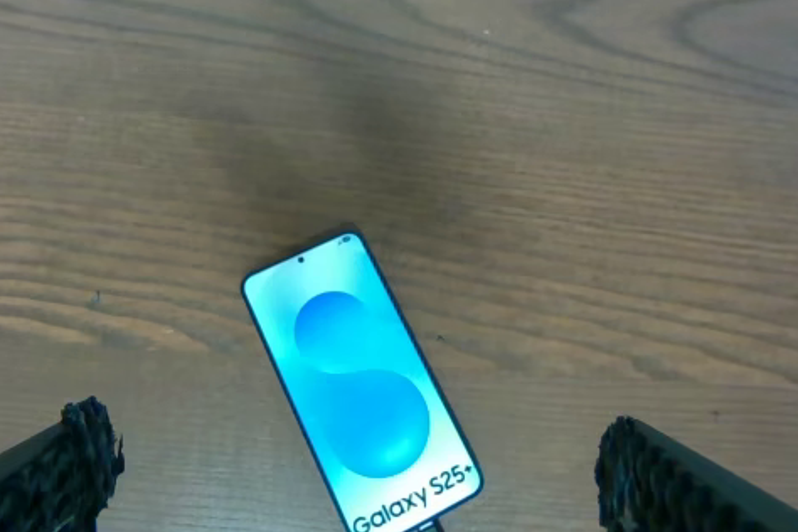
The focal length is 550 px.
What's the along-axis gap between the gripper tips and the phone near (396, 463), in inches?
Roughly 5.3 in
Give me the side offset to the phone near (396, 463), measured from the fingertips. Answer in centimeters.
Right 2.0 cm
